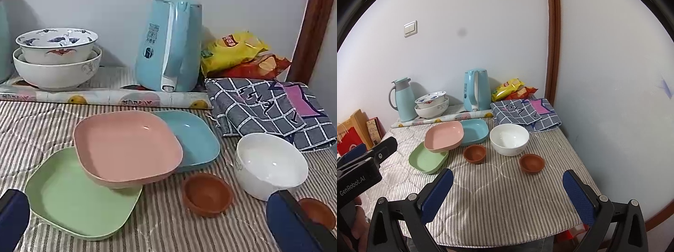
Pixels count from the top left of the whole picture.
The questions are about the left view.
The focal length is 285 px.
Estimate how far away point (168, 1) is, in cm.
52.6
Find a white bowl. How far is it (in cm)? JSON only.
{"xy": [271, 164], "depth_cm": 43.3}
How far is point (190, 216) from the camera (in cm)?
36.6
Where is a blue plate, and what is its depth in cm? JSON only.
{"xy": [193, 139], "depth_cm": 48.9}
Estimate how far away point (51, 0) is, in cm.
61.7
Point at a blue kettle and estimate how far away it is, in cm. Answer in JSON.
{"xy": [170, 44], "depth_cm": 54.6}
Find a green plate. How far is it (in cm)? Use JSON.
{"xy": [79, 196], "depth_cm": 36.4}
